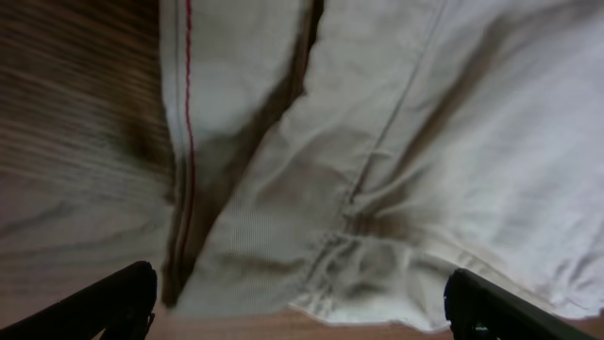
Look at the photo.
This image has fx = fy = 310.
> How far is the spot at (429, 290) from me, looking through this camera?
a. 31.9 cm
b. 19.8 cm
b
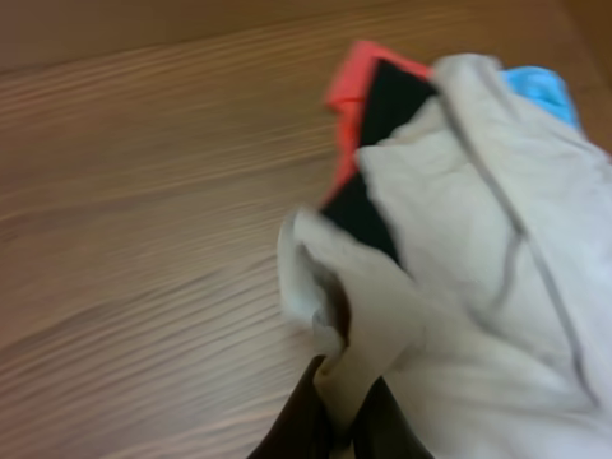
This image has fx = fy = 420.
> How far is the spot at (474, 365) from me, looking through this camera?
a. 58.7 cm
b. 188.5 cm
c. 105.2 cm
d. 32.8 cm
d
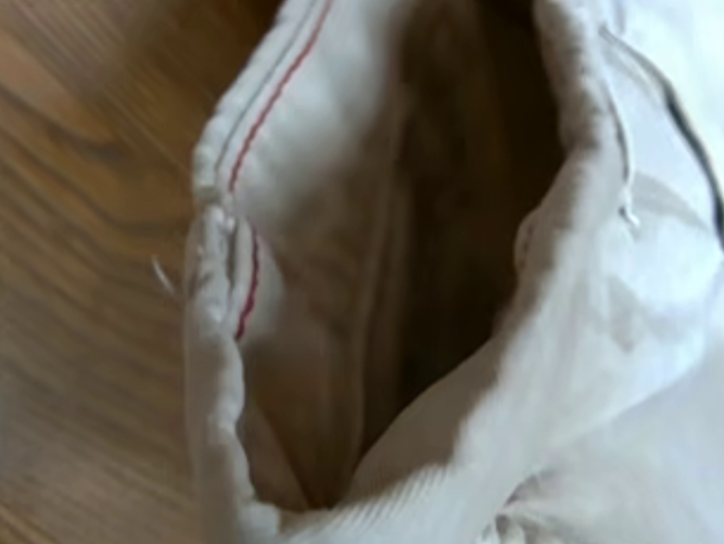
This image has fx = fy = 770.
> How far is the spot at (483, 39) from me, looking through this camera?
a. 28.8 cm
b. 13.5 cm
a
